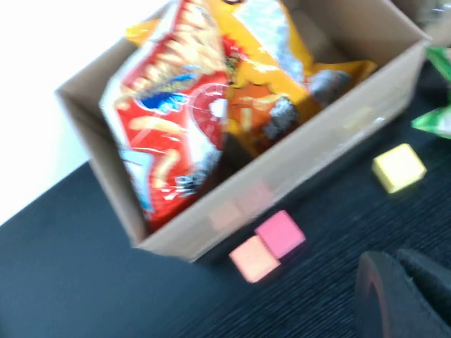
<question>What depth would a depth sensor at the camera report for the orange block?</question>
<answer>Around 471 millimetres</answer>
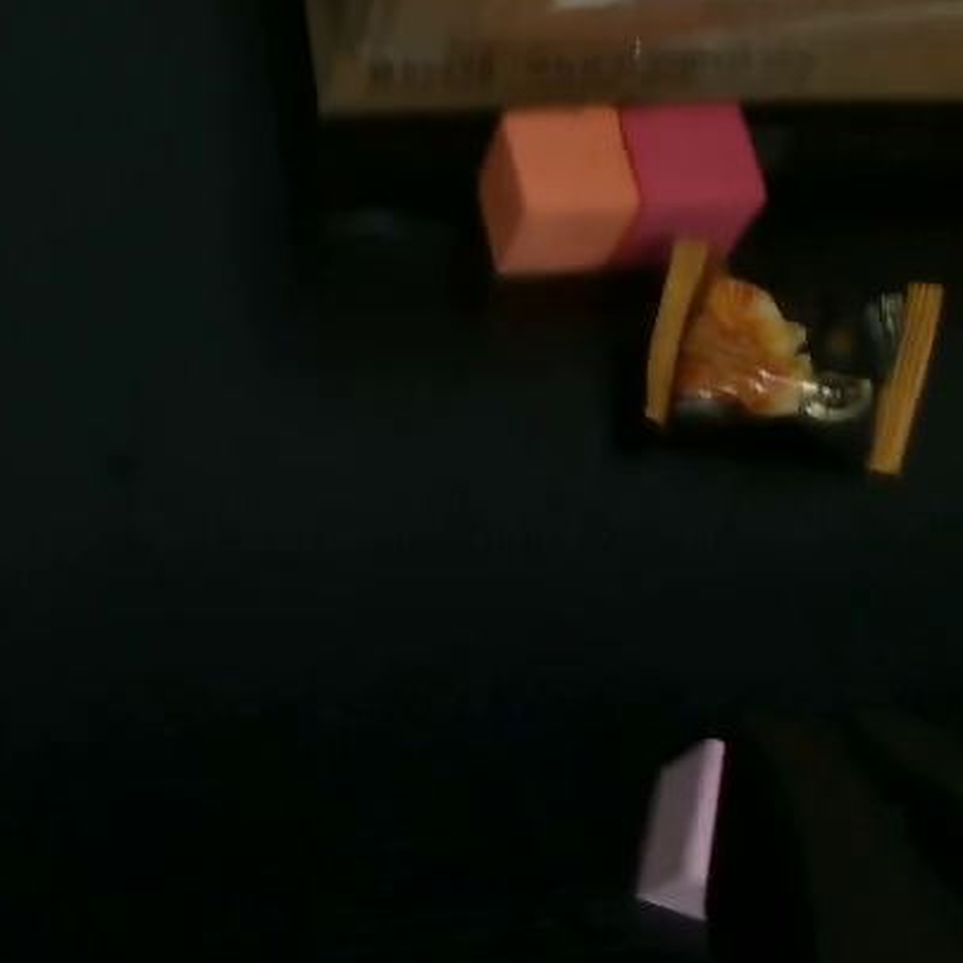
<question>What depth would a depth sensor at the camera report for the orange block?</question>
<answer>Around 425 millimetres</answer>
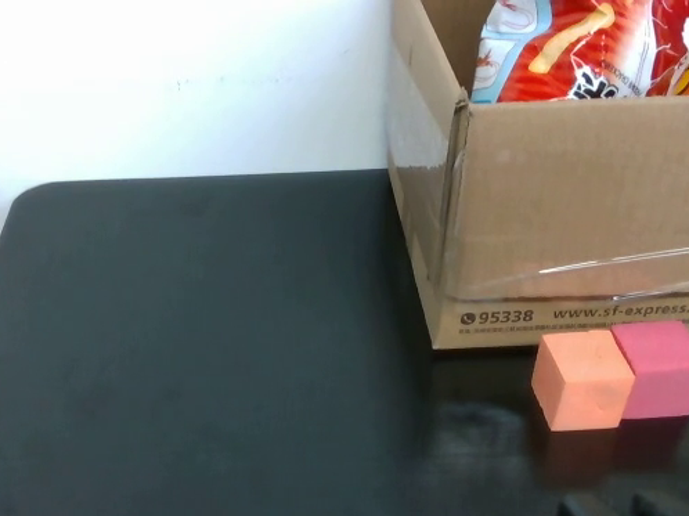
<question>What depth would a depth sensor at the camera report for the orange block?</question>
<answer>Around 412 millimetres</answer>
